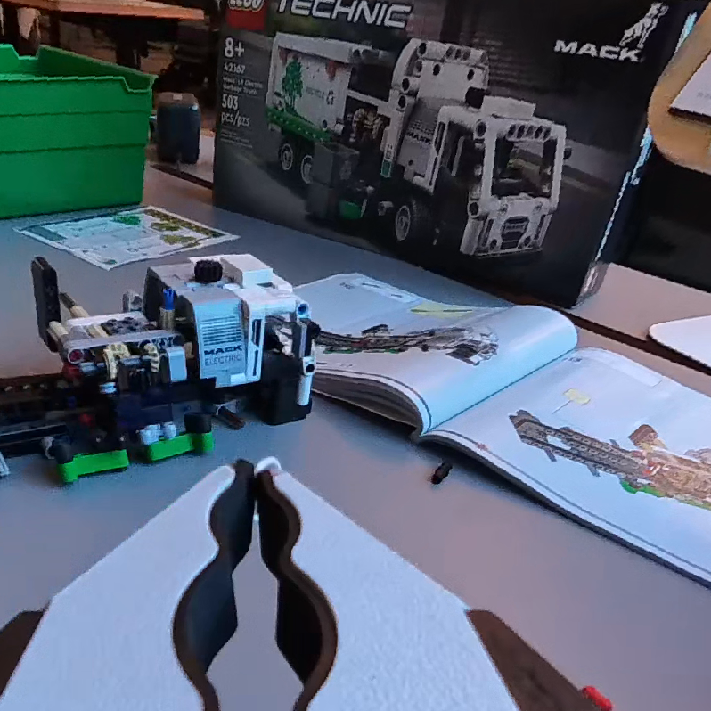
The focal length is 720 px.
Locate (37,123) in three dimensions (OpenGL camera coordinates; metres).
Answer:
(-0.258, 0.175, -0.613)

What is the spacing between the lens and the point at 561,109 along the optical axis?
570 mm

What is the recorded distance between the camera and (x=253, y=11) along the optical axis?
671 mm

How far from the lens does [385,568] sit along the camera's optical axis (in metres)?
0.101

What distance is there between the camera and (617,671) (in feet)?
0.803

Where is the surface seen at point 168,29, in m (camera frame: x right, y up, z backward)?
(-0.992, 1.558, -4.116)

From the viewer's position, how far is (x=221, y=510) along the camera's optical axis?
11.8cm

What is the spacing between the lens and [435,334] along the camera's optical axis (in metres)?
0.462

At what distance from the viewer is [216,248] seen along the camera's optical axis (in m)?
0.622

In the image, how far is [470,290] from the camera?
2.013 feet

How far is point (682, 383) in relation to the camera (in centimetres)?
49.6
